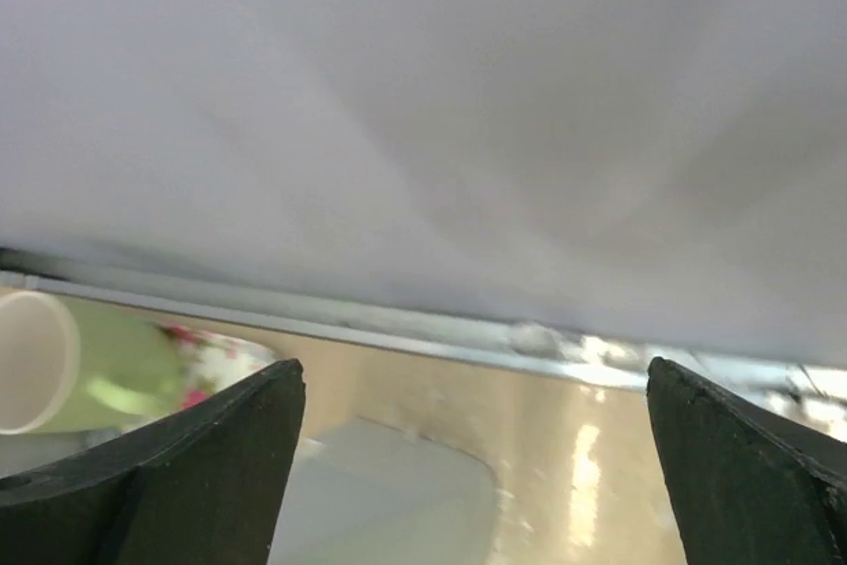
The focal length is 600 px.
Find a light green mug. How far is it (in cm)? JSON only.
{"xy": [69, 365], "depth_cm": 32.8}
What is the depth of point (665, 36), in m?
0.111
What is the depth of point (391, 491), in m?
0.291
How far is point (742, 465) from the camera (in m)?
0.096
